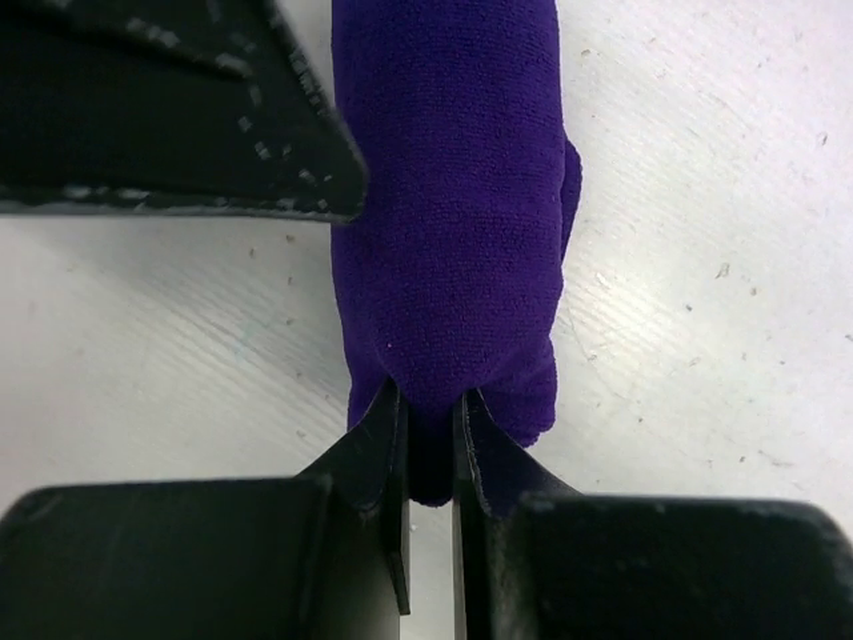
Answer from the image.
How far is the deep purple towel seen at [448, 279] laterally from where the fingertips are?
Right by 0.4cm.
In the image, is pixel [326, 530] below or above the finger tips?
Below.
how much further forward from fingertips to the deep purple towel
0.9cm.
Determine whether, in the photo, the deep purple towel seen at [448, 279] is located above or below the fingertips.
Above.
